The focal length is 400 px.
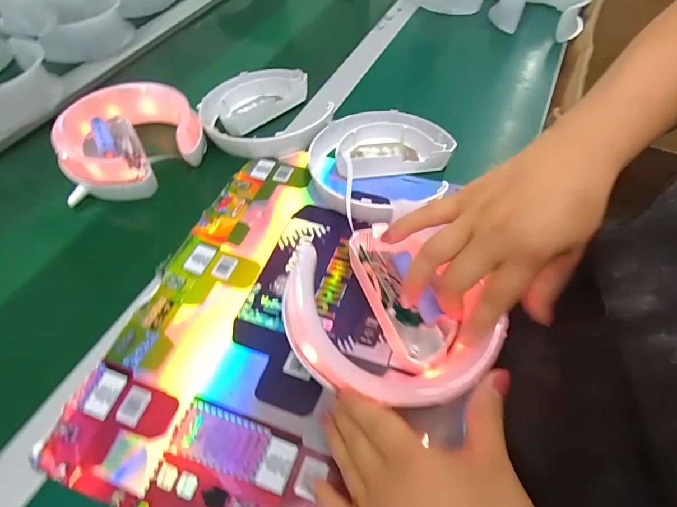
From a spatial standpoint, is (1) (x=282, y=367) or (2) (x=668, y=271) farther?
(1) (x=282, y=367)

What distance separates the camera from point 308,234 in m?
0.399

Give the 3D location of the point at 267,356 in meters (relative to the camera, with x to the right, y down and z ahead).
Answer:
(-0.058, 0.084, 0.324)

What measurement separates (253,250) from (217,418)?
0.159 metres

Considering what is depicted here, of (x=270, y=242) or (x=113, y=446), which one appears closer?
(x=113, y=446)

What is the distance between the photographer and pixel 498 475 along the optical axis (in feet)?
0.684

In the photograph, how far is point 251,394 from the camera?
0.305 meters

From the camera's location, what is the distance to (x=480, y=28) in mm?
672

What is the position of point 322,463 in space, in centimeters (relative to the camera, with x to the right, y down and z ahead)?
(-1.1, 14.6, 27.5)

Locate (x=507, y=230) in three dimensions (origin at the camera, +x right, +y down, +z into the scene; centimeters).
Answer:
(10.4, -1.4, 24.5)

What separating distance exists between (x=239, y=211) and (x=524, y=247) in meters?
0.283

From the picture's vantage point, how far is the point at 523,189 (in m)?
0.256

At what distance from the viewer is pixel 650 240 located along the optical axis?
201mm

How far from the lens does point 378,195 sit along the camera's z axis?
433 millimetres

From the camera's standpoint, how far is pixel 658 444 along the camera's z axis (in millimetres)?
166

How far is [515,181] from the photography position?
10.37 inches

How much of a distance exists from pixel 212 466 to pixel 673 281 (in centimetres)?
29.0

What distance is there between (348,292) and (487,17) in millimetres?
573

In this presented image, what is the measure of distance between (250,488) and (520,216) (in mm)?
250

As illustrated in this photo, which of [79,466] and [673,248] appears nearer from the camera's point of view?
[673,248]

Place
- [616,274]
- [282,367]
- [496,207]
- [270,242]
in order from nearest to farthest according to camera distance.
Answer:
[616,274] < [496,207] < [282,367] < [270,242]

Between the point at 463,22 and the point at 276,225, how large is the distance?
1.727 ft

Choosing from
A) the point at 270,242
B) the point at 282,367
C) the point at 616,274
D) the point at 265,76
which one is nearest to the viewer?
the point at 616,274
